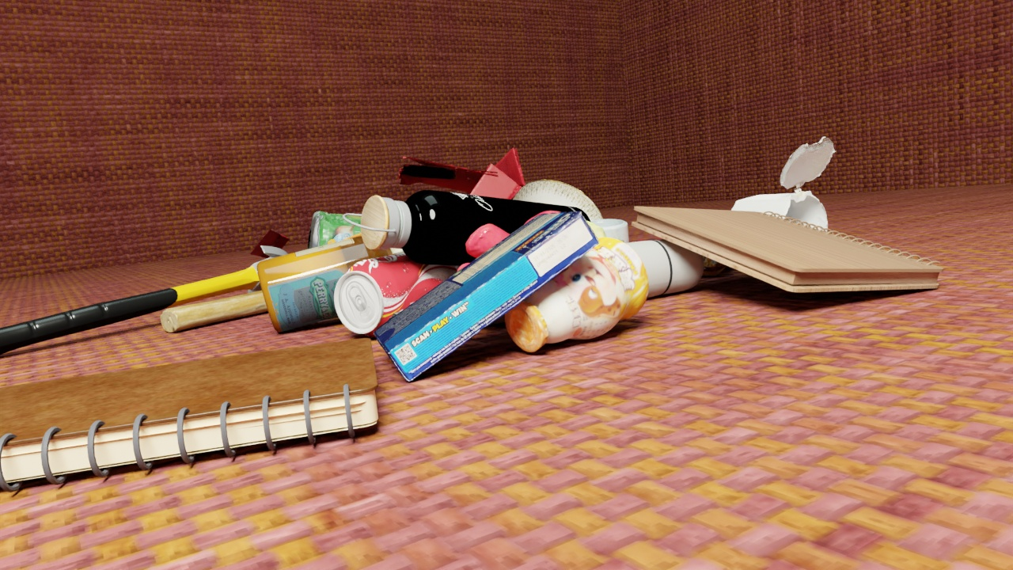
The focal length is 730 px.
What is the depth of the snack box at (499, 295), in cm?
48.0
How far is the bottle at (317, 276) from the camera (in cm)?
68.1
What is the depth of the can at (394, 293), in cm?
61.8
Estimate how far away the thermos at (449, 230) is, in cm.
62.1
